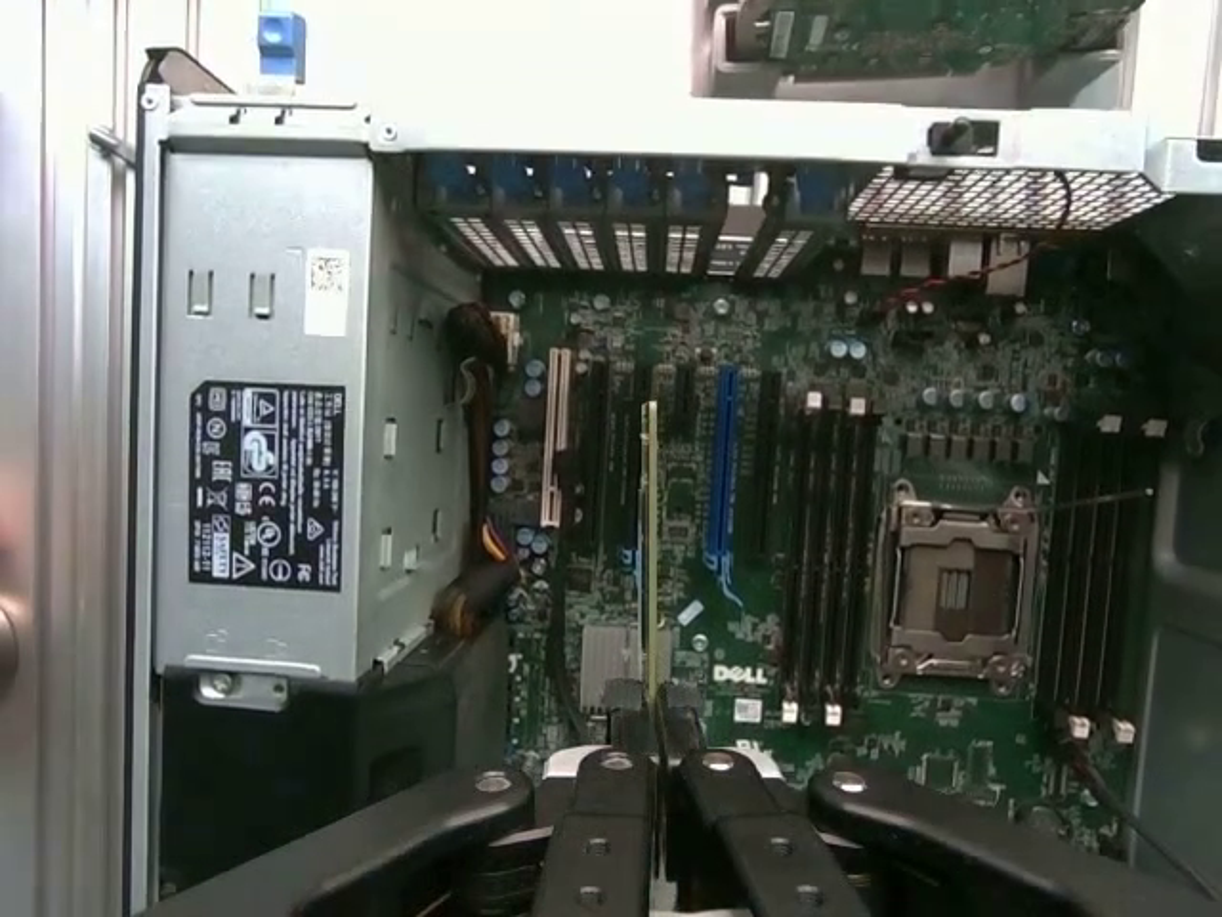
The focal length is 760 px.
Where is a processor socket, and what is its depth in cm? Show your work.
Pixel: (957, 564)
Endpoints: (949, 675), (960, 508)
Size in pixels = √((960 - 949)² + (675 - 508)²) = 167 px
True size ≈ 8.2 cm
Distance = focal length × true size / size in pixels = 760 × 8.2 / 167 = 37.3 cm
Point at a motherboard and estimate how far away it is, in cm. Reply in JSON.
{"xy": [905, 482], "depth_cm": 36.3}
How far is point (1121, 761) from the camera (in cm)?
36.3
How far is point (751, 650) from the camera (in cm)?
37.3
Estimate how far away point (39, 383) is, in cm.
40.4
